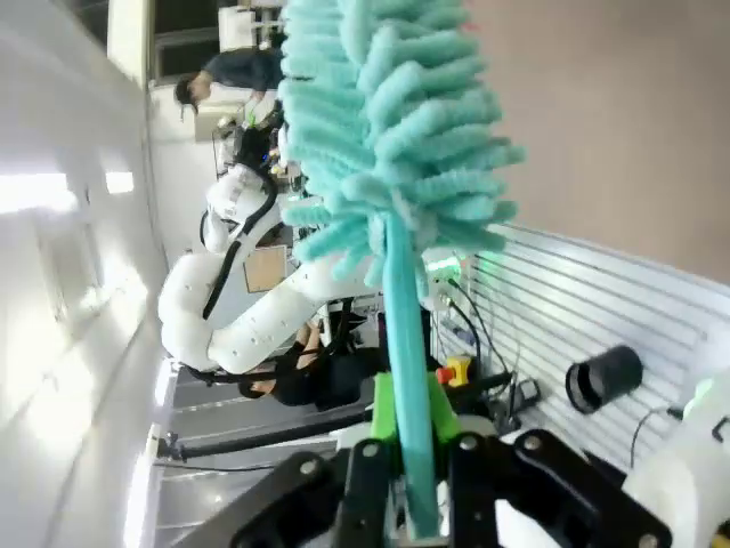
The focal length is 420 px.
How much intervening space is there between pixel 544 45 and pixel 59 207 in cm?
304.2

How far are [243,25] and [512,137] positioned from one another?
15.223 feet

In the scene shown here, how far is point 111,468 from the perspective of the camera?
7.877 feet

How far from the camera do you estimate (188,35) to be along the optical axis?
4.50 m

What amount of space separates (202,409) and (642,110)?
14.589ft

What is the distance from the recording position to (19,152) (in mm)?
1785

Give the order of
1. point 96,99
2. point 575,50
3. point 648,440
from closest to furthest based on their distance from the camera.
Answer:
point 575,50 < point 648,440 < point 96,99

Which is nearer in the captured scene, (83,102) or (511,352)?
(511,352)

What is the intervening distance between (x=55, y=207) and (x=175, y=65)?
3.32 m

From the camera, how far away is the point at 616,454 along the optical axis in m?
0.54

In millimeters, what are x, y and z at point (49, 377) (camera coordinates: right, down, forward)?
(-1801, 545, 1928)

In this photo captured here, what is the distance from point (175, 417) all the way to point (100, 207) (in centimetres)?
221.4

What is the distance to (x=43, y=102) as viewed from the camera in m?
2.04

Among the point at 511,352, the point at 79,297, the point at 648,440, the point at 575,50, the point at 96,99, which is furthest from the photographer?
the point at 96,99

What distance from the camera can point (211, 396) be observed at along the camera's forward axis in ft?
14.09

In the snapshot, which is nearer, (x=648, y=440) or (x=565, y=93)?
(x=565, y=93)

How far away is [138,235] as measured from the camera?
4282 mm

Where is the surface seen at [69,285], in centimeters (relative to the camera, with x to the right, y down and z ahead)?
(-200.1, 1.0, 241.5)

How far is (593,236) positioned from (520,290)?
369 millimetres

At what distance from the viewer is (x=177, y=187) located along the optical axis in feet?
16.87

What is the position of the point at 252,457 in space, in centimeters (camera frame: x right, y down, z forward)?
(-92.0, 153.4, 339.9)

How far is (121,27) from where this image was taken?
407.1cm
